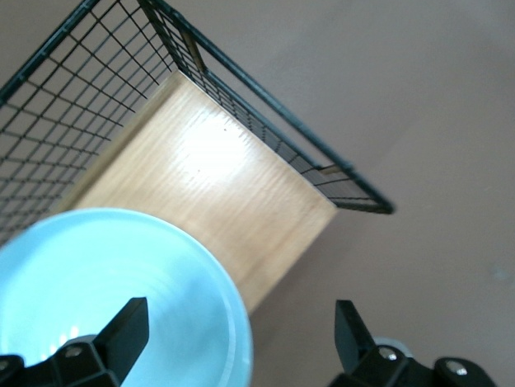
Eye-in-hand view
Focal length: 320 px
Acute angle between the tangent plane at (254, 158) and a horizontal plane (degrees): 1
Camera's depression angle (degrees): 90
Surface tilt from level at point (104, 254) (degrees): 12
